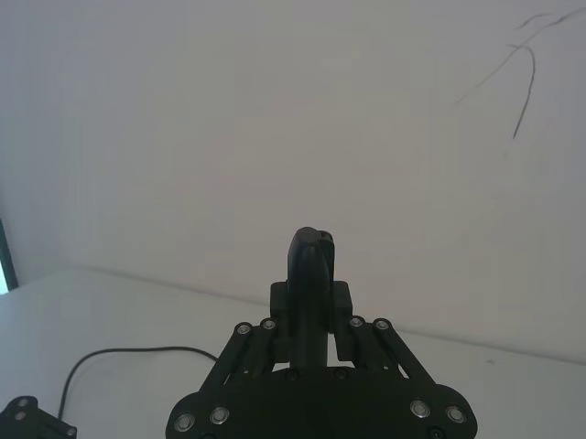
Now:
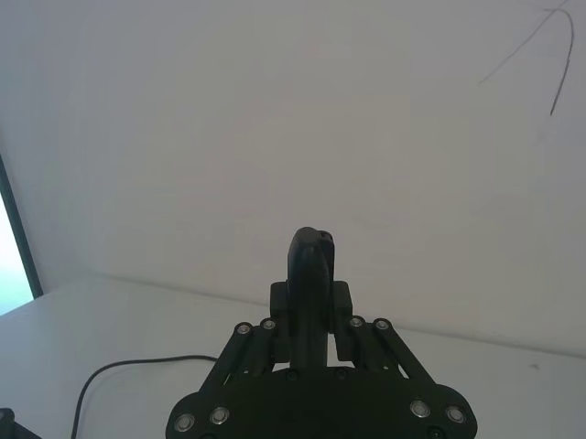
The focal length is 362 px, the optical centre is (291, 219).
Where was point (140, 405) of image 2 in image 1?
[127, 391]
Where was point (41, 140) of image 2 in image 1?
[30, 130]
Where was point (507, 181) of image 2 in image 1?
[475, 193]
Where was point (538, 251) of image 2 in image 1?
[500, 258]
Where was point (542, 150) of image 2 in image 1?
[506, 167]
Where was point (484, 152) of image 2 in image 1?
[456, 166]
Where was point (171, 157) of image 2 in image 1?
[164, 155]
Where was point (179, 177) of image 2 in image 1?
[170, 174]
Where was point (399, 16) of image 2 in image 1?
[387, 39]
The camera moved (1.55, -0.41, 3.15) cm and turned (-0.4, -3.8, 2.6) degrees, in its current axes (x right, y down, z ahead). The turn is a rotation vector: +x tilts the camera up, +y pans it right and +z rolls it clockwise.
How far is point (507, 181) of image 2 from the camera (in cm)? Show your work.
In image 1: (475, 193)
Lens distortion: small
With the camera's turn undone = (475, 193) rotated by (0.4, 3.8, -2.6) degrees = (505, 180)
Disparity in x = 505 - 507 = -2 px, too small to triangulate
Depth ≈ 40.6 cm
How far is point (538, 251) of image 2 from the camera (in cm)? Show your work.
In image 1: (500, 258)
Lens distortion: small
With the camera's turn undone = (500, 258) rotated by (0.4, 3.8, -2.6) degrees = (535, 247)
Disparity in y = 247 - 251 = -4 px, too small to triangulate
Depth ≈ 42.3 cm
